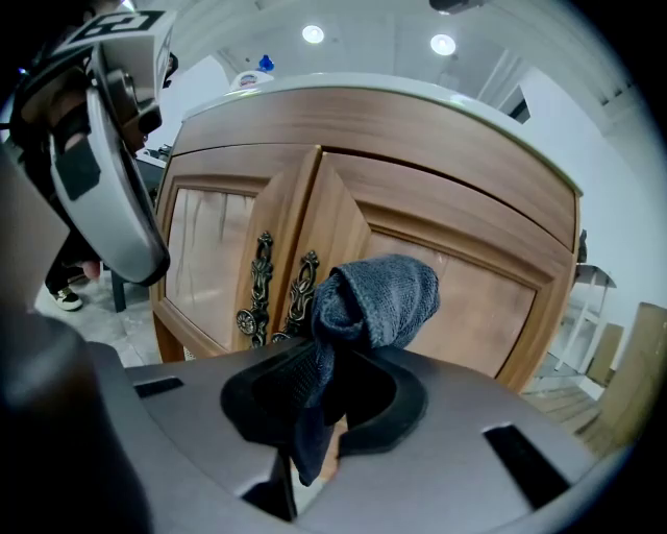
[request] Estimate depth: the point at (424, 125).
A: 9.1 cm
B: 86.0 cm
C: 40.6 cm
D: 19.2 cm
[reply] A: 9.1 cm
[request] Tell me the distance from the viewpoint to the door handles @ (260, 282).
A: 20.3 cm
B: 33.7 cm
C: 12.2 cm
[reply] C: 12.2 cm
[request] Determine whether the point at (306, 196) or the point at (186, 256) is closer to the camera.
A: the point at (306, 196)
B: the point at (186, 256)
[reply] A: the point at (306, 196)
[request] which one is more distant the point at (200, 266) or the point at (449, 186)
A: the point at (449, 186)
B: the point at (200, 266)
[reply] B: the point at (200, 266)
[request] Range to the point at (403, 241)?
A: 10.8 cm
B: 2.0 cm
C: 3.5 cm
D: 6.1 cm
[reply] A: 10.8 cm
[request] In this photo, does the point at (448, 309) lie less than 5 cm from the point the shot was taken from?
A: No
B: Yes
[reply] A: No
